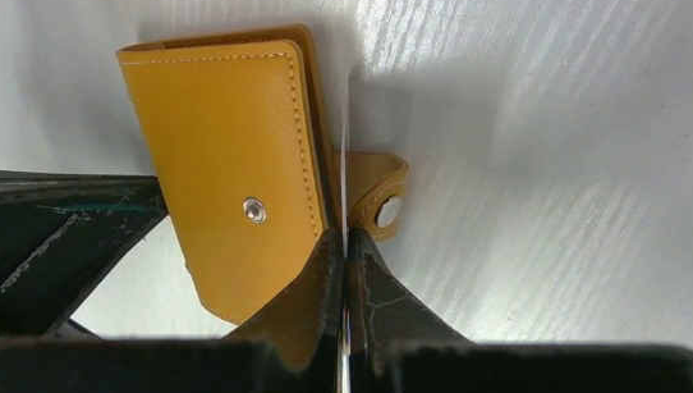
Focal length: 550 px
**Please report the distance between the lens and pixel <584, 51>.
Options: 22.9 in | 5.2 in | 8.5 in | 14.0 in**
5.2 in

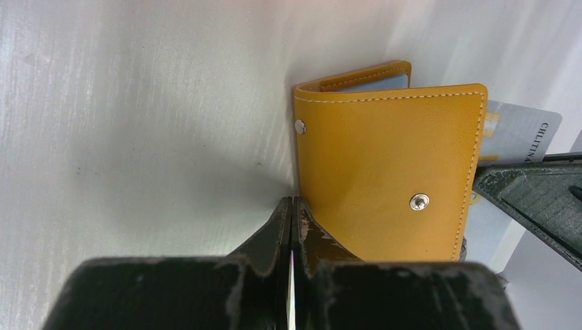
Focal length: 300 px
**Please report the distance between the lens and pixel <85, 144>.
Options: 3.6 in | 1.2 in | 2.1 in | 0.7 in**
3.6 in

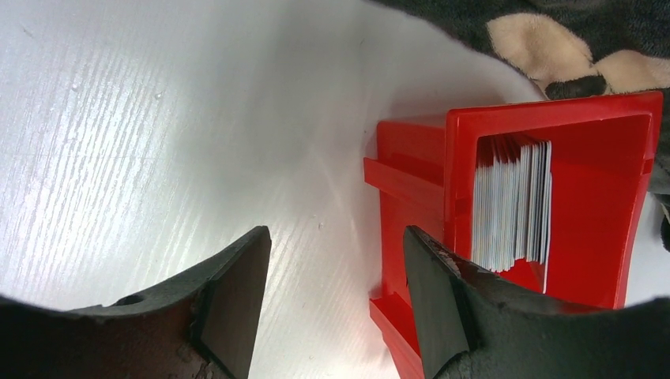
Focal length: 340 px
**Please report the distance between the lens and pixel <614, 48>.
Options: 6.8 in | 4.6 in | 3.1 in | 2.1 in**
6.8 in

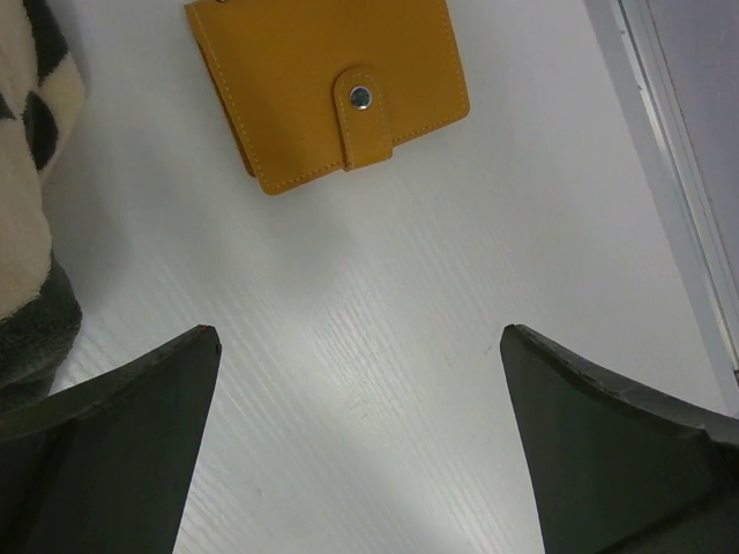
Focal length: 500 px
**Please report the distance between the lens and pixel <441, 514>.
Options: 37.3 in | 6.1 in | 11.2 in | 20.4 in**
11.2 in

